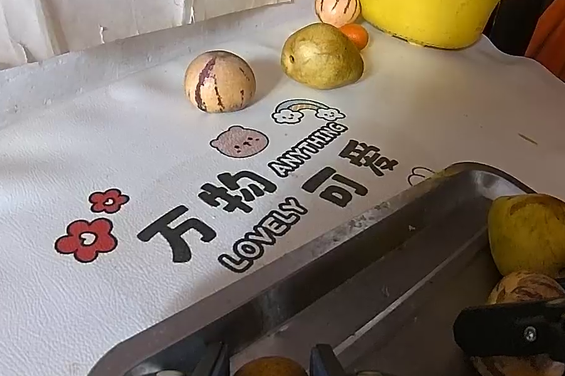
**Question:** A caption banner slides in from one edge of the photo. From which edge, top or bottom, must it come to cover the striped fruit at <335, 5> before the small round fruit at <217, 79>?
**Answer:** top

**Question:** Considering only the striped fruit at <335, 5> and the small round fruit at <217, 79>, is the striped fruit at <335, 5> in the background or the foreground?
**Answer:** the background

**Question:** If crop_x is updated from the pear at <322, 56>'s center x to the small round fruit at <217, 79>'s center x, does the crop move toward the right or left?
**Answer:** left

**Question:** Once the image is turned upside down by a half-turn rotation, is the pear on the right or left of the small round fruit at <217, 79>?
**Answer:** left

**Question:** A laser rangefinder at the camera fires one pulse that strikes both the striped fruit at <335, 5> and the small round fruit at <217, 79>. Does the reflection off the striped fruit at <335, 5> come back later?
**Answer:** yes

